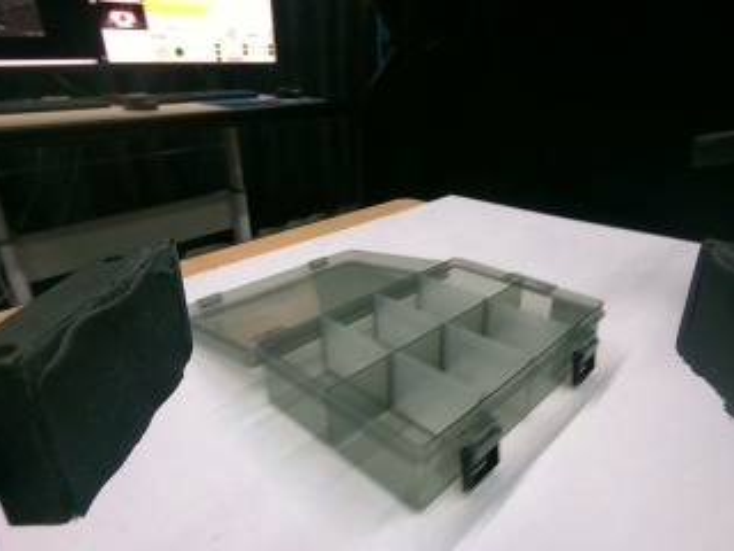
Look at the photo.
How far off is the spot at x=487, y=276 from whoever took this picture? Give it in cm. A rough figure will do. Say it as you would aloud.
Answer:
Thirty-nine centimetres
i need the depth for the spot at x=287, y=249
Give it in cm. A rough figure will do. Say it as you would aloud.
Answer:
Fifty-seven centimetres
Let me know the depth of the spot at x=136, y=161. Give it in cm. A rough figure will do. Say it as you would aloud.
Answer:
Two hundred one centimetres
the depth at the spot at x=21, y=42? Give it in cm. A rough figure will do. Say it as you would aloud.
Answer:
One hundred thirty-eight centimetres
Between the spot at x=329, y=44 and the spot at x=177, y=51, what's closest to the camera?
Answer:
The spot at x=177, y=51
